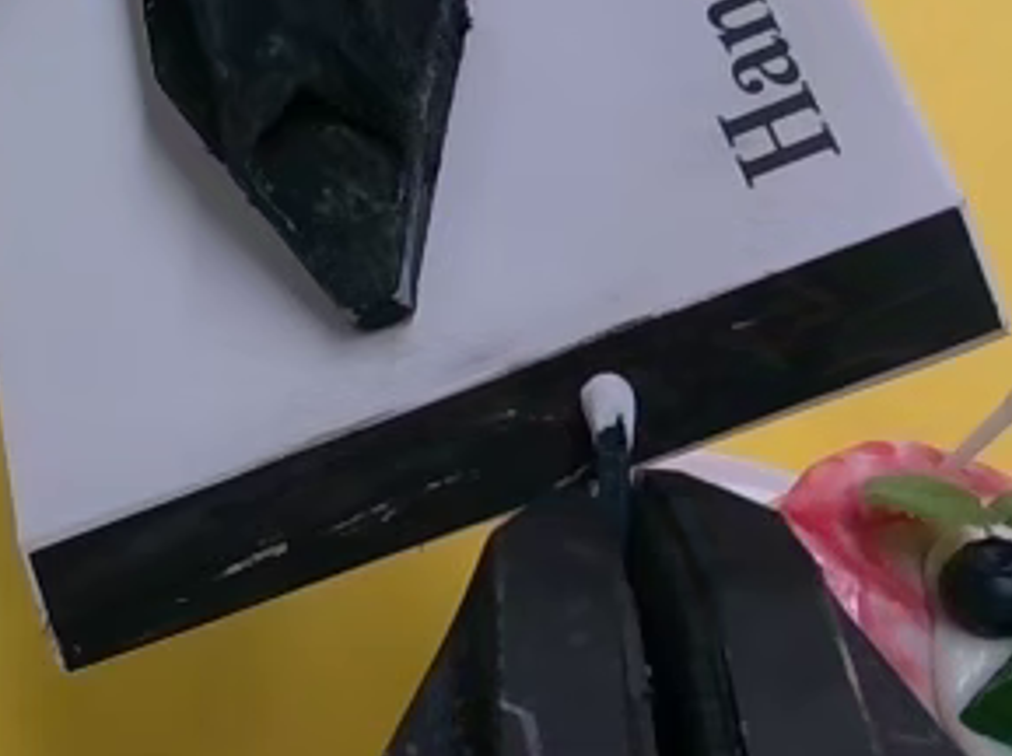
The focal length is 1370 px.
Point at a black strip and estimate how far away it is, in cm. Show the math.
Pixel: (863, 313)
Opposite edges: (48, 608), (980, 270)
Apparent size = √((980 − 48)² + (608 − 270)²) = 991 px
Physical size ≈ 8.0 cm
Distance = focal length × physical size / apparent size = 1370 × 8.0 / 991 = 11.1 cm
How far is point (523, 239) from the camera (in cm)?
11.3
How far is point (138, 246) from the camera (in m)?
0.120
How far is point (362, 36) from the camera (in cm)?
11.4
